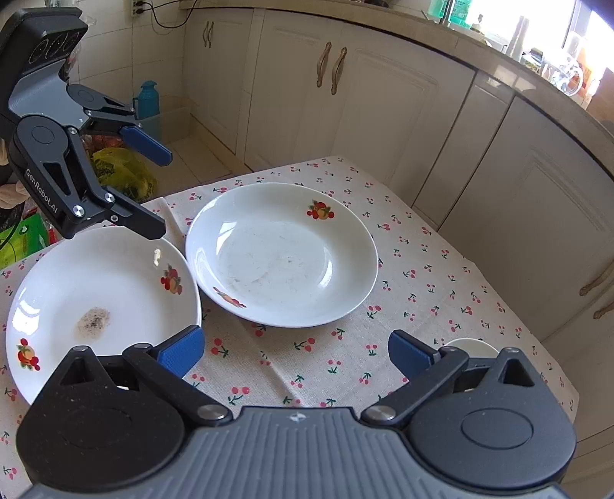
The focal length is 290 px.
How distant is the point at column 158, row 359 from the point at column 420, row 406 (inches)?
Approximately 3.4 inches.

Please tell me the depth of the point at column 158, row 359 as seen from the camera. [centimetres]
Approximately 8.9 centimetres.

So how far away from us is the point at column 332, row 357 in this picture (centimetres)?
Approximately 23.3 centimetres.

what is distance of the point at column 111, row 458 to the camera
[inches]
Approximately 1.4 inches.

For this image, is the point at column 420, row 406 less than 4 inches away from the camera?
Yes.

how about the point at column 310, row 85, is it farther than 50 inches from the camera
No.

